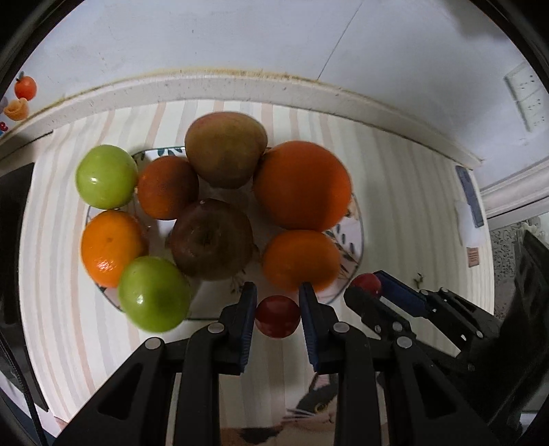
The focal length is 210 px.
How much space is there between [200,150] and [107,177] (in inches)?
3.09

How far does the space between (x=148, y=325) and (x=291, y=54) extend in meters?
0.29

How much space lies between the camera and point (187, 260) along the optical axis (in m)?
0.13

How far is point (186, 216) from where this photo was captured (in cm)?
13.5

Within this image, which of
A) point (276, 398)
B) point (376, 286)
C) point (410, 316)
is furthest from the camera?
point (410, 316)

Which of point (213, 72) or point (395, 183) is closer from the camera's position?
point (213, 72)

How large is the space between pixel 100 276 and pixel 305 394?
0.745 ft

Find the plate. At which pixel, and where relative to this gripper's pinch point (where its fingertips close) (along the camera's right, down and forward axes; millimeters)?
(357, 220), offset (82, -48, 72)

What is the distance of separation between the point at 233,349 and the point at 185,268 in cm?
8.1

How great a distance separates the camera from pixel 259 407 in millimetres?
164

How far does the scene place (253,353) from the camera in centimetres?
17.8

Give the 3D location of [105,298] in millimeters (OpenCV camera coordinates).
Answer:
(-174, 67, 152)

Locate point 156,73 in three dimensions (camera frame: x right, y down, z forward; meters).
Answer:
(-0.147, -0.195, 0.170)

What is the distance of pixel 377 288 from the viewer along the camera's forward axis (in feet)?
0.48

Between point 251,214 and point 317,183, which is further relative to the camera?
point 251,214

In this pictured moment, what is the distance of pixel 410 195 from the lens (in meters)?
0.27

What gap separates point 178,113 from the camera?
212 millimetres

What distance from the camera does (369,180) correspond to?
25.4 cm
